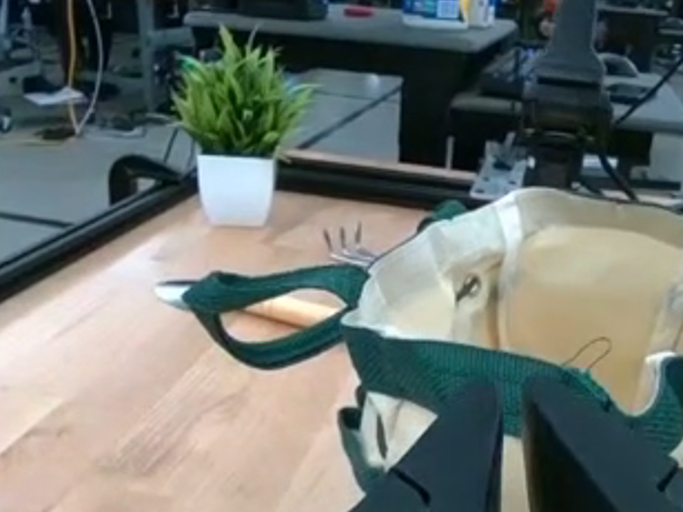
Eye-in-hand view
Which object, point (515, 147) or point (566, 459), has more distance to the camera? I think point (515, 147).
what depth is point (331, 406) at Roughly 41.5 centimetres.
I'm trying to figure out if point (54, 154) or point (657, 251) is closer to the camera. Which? The closer one is point (657, 251).
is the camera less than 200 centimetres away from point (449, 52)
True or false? True
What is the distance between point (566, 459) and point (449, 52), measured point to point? Around 103.8 centimetres, point to point.
